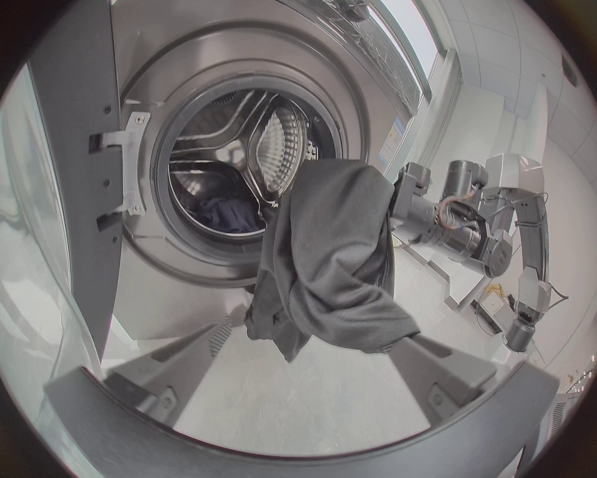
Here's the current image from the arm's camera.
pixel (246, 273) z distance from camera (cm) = 34.0
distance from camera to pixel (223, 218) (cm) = 36.5
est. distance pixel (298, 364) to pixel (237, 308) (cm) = 27.3
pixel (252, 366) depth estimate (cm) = 38.4
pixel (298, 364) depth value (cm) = 43.9
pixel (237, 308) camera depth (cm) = 40.0
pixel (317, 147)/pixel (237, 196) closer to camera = pixel (317, 147)
